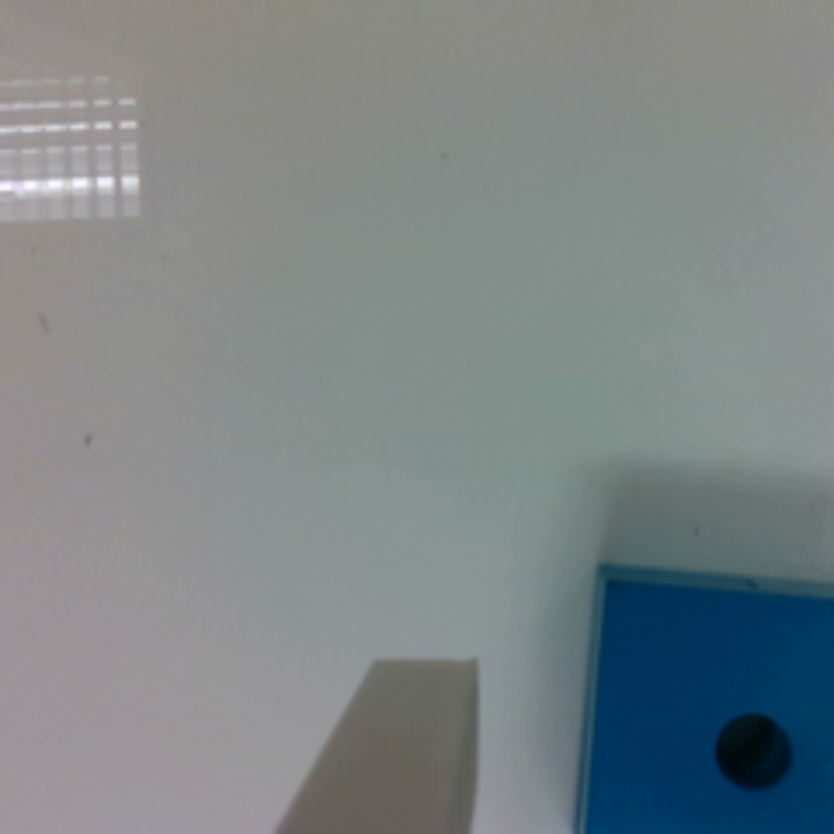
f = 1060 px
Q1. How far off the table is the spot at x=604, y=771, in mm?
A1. 23 mm

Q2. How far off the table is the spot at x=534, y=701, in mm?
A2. 0 mm

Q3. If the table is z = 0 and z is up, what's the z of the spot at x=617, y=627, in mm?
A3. 23 mm

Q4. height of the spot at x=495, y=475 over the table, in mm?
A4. 0 mm

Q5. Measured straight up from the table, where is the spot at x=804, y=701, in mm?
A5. 24 mm

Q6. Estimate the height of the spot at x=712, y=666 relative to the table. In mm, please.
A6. 23 mm

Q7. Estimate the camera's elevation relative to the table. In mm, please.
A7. 261 mm

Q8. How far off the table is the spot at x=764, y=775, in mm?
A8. 19 mm

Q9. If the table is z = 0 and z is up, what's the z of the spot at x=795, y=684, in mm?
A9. 23 mm

